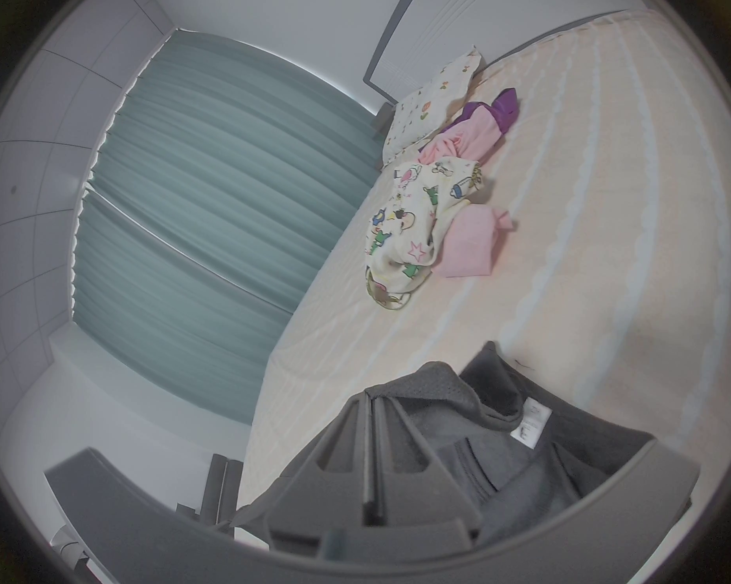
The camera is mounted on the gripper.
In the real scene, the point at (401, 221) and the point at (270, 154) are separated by 152 centimeters, point to point.
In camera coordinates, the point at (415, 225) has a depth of 25 centimeters.
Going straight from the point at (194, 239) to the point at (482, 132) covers 182 centimeters.
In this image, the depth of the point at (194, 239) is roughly 126 centimeters.
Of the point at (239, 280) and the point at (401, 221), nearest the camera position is the point at (401, 221).
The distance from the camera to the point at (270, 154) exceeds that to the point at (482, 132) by 97 centimeters.
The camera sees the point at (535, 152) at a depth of 20 centimeters.
